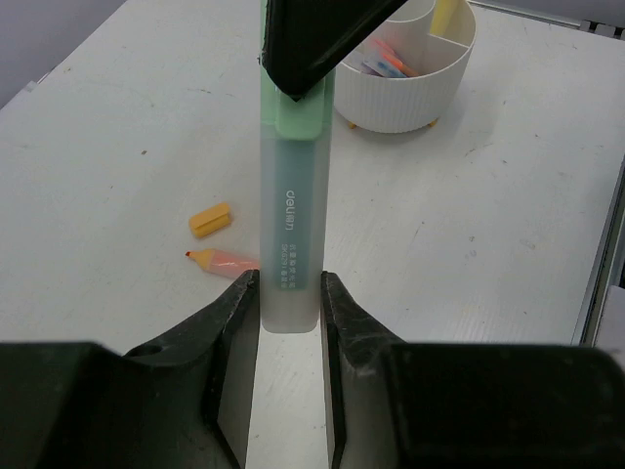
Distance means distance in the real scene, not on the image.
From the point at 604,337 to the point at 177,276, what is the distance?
389 millimetres

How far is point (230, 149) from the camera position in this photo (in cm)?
44.5

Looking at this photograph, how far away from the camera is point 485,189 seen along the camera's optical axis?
1.286 feet

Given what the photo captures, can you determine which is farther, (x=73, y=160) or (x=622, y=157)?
(x=73, y=160)

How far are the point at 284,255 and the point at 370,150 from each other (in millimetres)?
319

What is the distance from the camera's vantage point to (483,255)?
1.191ft

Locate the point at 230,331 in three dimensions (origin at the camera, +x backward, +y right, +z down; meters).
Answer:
(-0.088, -0.017, 0.021)

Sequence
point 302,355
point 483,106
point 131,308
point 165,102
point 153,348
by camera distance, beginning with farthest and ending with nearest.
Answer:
point 165,102
point 483,106
point 131,308
point 302,355
point 153,348

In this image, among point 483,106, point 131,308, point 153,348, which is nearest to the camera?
point 153,348

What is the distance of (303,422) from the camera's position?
1.043 ft

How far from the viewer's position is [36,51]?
539 millimetres

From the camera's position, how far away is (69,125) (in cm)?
48.4

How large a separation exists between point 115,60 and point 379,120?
1.270 feet

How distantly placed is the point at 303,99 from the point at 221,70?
0.438 meters

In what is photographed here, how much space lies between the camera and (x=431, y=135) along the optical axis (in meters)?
0.427

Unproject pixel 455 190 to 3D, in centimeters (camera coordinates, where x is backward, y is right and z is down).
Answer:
(-39.5, 15.5, -5.0)

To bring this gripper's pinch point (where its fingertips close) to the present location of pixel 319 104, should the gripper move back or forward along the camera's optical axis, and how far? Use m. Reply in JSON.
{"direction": "back", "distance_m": 0.033}

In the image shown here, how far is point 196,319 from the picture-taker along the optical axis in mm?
96

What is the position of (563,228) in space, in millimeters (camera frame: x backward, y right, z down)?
(-367, 250, -10)

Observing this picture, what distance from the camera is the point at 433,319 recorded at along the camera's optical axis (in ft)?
1.125

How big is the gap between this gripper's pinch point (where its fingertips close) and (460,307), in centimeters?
24.8

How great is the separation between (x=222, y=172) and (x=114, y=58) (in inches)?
10.52

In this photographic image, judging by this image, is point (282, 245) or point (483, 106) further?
point (483, 106)

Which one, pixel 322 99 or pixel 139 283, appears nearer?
pixel 322 99

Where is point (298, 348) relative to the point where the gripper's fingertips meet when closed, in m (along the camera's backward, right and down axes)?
(-0.194, -0.001, 0.082)

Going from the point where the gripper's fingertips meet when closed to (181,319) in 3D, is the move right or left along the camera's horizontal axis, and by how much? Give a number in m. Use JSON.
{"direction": "left", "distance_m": 0.113}

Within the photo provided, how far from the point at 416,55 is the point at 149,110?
325 millimetres
